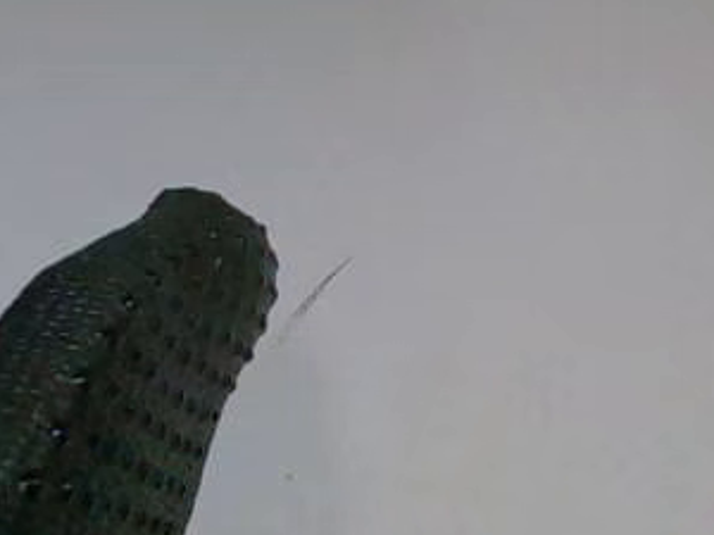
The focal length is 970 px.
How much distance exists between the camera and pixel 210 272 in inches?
3.70

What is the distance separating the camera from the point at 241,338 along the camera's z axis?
0.106m

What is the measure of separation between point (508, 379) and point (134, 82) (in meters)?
0.207

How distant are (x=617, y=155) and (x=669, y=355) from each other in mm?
102

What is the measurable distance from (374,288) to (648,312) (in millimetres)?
73

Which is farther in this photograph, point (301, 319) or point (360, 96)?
point (360, 96)

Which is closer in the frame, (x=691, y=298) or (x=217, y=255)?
(x=217, y=255)

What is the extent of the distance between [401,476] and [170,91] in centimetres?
20.2

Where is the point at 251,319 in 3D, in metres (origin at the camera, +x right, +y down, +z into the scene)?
(-0.011, 0.005, 0.108)

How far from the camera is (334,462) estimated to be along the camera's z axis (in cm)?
21.4

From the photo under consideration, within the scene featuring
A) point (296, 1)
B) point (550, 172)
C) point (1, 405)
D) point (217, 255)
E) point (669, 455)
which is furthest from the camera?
point (296, 1)

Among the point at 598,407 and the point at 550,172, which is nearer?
the point at 598,407

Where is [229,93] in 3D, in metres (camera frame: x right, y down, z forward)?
(-0.046, -0.065, 0.360)

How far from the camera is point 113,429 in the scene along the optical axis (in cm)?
7.7

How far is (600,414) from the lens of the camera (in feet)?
0.719

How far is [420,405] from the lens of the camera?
22.6 centimetres

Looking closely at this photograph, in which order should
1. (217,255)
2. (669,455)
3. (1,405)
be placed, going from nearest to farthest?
(1,405), (217,255), (669,455)

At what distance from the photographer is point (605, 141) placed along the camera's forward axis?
0.323 m

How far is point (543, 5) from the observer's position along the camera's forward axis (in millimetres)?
424

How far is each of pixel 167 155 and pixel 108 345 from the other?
0.255m

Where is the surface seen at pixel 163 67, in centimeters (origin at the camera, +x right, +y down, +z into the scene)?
(-7.4, -7.8, 37.9)

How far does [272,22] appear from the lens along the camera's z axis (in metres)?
0.414

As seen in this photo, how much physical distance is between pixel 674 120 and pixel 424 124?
92 mm
